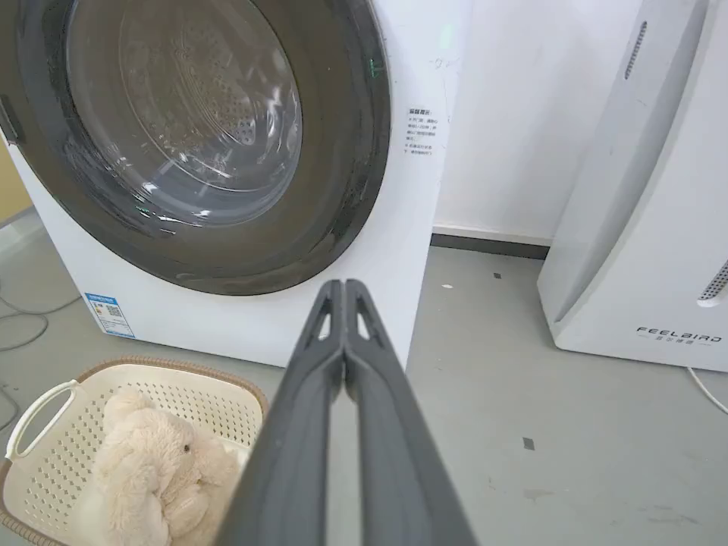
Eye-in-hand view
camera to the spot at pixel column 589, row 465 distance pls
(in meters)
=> about 0.608 m
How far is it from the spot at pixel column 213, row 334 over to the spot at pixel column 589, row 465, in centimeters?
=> about 66.0 cm
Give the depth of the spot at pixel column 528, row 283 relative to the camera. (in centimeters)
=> about 97.2 cm
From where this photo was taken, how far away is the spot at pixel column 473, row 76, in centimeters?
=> about 82.1 cm
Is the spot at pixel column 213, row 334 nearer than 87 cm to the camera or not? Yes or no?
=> yes
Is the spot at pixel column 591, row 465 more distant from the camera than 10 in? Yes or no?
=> yes
